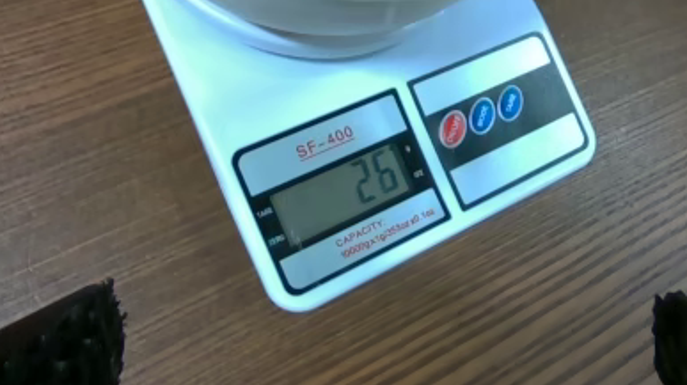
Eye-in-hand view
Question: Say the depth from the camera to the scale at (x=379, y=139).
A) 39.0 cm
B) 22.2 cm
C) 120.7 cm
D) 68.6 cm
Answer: B

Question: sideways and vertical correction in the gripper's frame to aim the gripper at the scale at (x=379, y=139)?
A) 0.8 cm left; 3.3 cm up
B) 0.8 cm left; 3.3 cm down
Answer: B

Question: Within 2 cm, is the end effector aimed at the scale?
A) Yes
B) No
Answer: B

